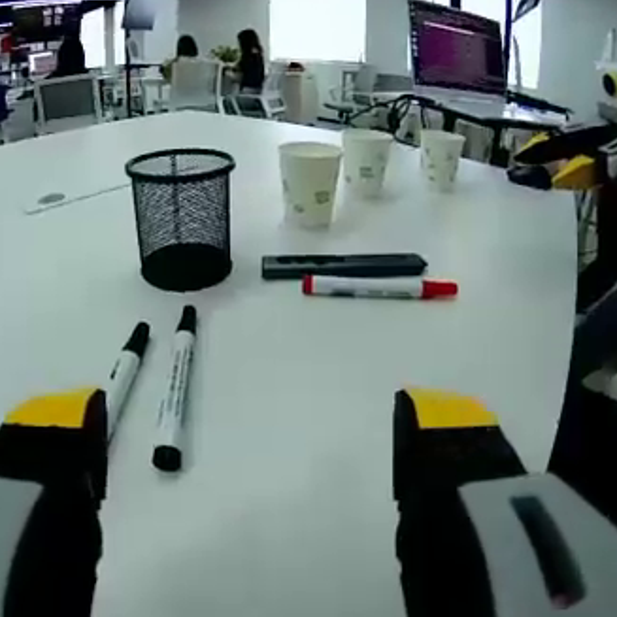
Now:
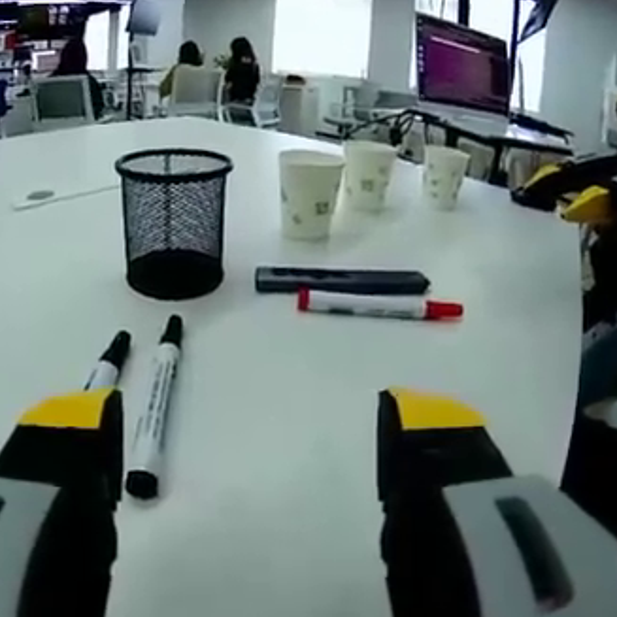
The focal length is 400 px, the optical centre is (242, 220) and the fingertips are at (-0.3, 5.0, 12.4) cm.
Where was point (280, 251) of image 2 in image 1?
[284, 240]
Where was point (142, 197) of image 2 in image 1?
[152, 197]
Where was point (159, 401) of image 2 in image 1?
[179, 383]
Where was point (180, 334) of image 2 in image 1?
[194, 322]
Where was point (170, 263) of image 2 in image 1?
[181, 256]
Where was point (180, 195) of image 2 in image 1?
[187, 193]
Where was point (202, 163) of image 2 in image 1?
[207, 161]
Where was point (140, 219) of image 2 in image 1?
[150, 218]
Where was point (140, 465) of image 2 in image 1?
[166, 441]
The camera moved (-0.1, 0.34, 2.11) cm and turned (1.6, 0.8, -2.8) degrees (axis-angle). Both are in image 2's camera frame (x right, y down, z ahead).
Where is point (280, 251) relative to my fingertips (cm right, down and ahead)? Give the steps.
In image 1: (284, 240)
Lens distortion: small
With the camera's turn undone = (284, 240) rotated by (-1.6, -0.8, 2.8) degrees = (277, 253)
Shift in x = 277 - 280 = -3 px, too small to triangulate
Depth by eye ≈ 38.7 cm
Right of the camera = (x - centre x) * depth / focal length = (280 - 242) * 38.7 / 400 = 3.7 cm
Down from the camera = (y - centre y) * depth / focal length = (251 - 220) * 38.7 / 400 = 3.0 cm
Offset = (right, down, depth) - fingertips = (3.7, 3.0, 38.7) - (-0.3, 5.0, 12.4) = (4.0, -2.0, 26.3) cm
Would the fingertips close on that exact spot? no
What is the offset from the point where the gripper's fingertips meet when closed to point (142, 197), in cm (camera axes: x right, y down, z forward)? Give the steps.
In image 1: (152, 197)
Lens distortion: small
With the camera's turn undone = (152, 197) rotated by (-1.6, -0.8, 2.8) degrees = (147, 204)
Shift in y = 204 - 197 = 7 px, too small to triangulate
Depth by eye ≈ 27.1 cm
Right of the camera = (x - centre x) * depth / focal length = (142 - 242) * 27.1 / 400 = -6.8 cm
Down from the camera = (y - centre y) * depth / focal length = (197 - 220) * 27.1 / 400 = -1.6 cm
Offset = (right, down, depth) - fingertips = (-6.8, -1.6, 27.1) - (-0.3, 5.0, 12.4) = (-6.5, -6.6, 14.7) cm
Would the fingertips close on that exact spot? no
